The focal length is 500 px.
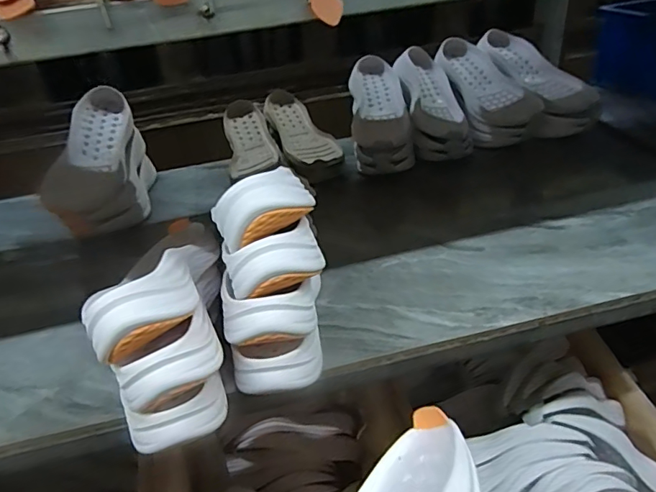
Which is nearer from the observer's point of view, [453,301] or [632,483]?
[453,301]

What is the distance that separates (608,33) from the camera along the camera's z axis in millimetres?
1150

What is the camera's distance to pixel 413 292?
0.642 meters

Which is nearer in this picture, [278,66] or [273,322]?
[273,322]

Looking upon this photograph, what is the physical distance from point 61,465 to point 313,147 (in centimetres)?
85.4

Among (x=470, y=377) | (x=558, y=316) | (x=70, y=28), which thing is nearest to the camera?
(x=70, y=28)

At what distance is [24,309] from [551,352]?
0.960 m

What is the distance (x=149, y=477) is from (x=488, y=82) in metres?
1.150

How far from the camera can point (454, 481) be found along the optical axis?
0.936 feet

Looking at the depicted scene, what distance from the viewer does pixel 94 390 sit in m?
0.560

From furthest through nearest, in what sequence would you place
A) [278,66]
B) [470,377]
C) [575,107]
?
[278,66], [470,377], [575,107]

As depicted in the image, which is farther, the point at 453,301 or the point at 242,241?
the point at 453,301

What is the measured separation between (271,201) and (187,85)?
6.295ft

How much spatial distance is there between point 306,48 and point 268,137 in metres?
1.290

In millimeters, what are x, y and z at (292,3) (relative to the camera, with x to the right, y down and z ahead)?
(-25, -167, 343)

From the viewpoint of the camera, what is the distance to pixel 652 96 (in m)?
1.064

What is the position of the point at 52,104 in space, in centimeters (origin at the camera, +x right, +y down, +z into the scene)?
(-113.9, -58.3, 205.6)

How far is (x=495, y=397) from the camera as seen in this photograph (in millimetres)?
1028

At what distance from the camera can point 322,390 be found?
1204 millimetres

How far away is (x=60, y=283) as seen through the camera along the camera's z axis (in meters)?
0.781

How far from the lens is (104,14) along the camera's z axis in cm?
32.7

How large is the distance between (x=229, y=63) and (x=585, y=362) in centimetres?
178.6

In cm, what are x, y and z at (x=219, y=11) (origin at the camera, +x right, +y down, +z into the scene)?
(-7.3, -15.8, 33.6)
